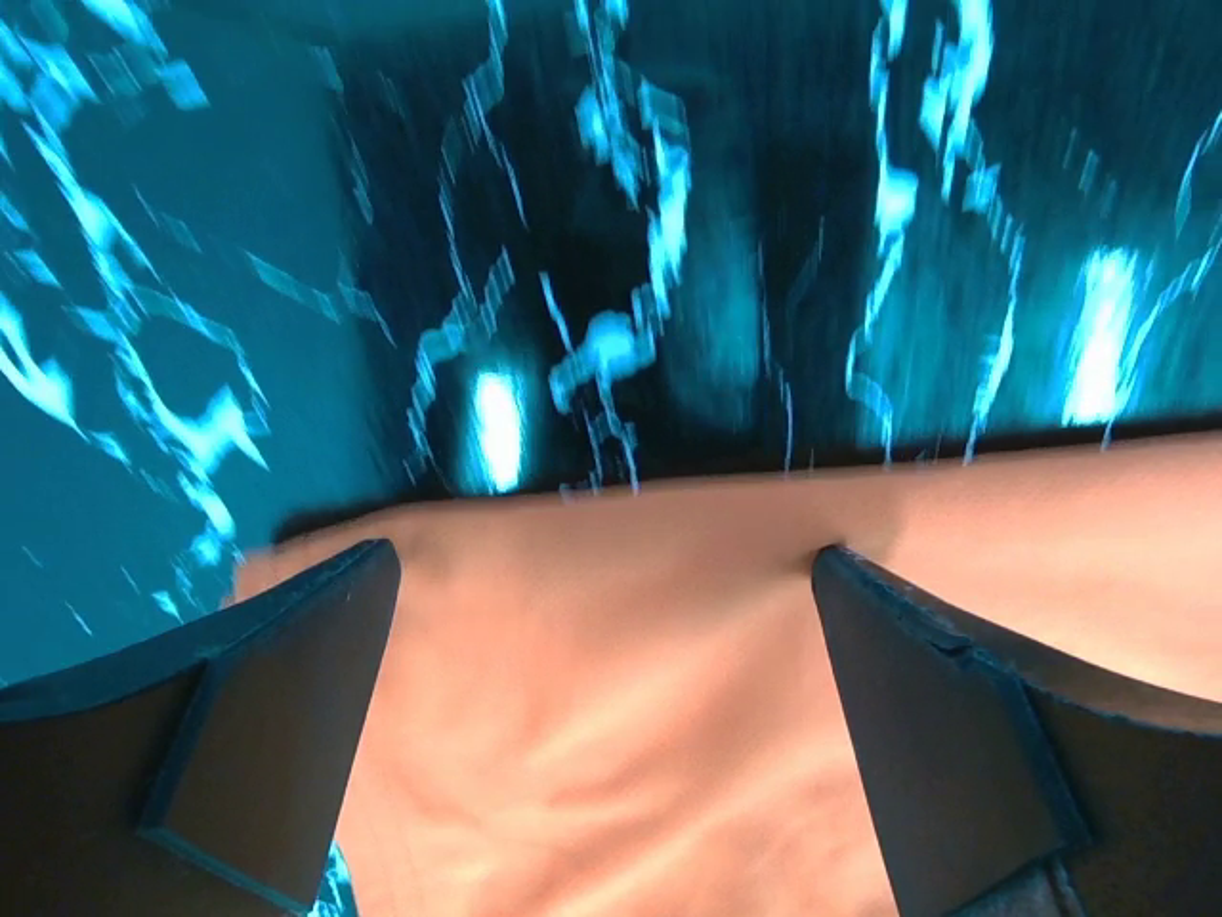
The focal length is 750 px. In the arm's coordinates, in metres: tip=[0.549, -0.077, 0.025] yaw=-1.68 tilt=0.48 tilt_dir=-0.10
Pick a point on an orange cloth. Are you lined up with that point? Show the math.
Orange cloth: pixel (604, 730)
Spot straight below the gripper: (605, 537)
Error right in the image ≈ 0.001 m
Error up in the image ≈ -0.052 m
Image right, in the arm's axes = (cos(yaw), sin(yaw)) = (cos(-1.68), sin(-1.68)) = (-0.109, -0.994)
Image up, in the arm's axes = (-sin(yaw), cos(yaw)) = (0.994, -0.109)
Move = error right × image right + error up × image up = 0.001 × (-0.109, -0.994) + (-0.052) × (0.994, -0.109) = (-0.052, 0.005) m
New position = tip + move = (0.549, -0.077) + (-0.052, 0.005) = (0.497, -0.072) m
Distance to move = √((-0.052)² + 0.005²) = 0.052 m
Lined up (within 0.02 m)? 0.052 ≥ 0.02, so no
